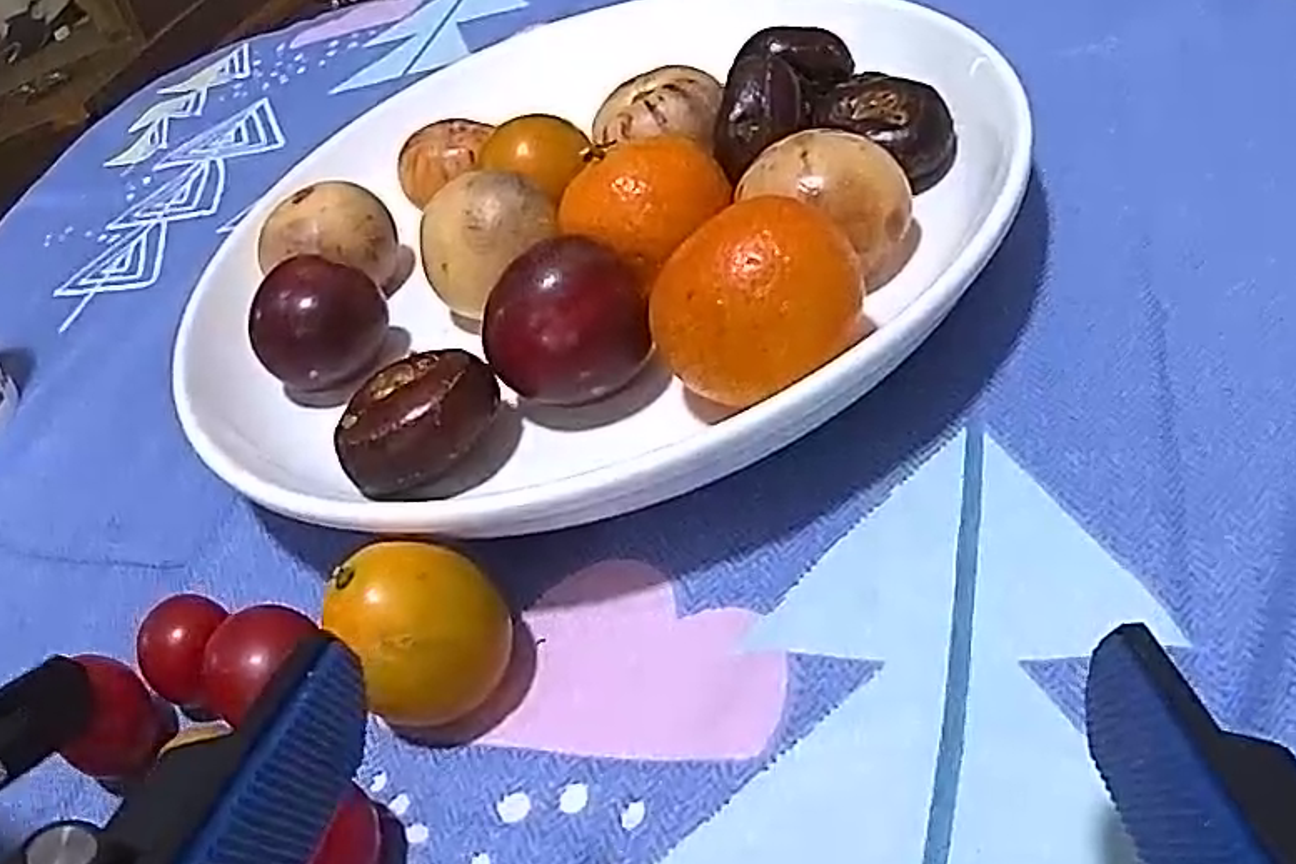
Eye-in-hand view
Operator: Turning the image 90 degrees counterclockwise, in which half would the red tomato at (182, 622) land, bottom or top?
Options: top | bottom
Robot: bottom
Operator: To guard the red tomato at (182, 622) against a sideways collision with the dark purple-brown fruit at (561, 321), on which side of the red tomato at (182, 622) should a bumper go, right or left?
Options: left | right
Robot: right
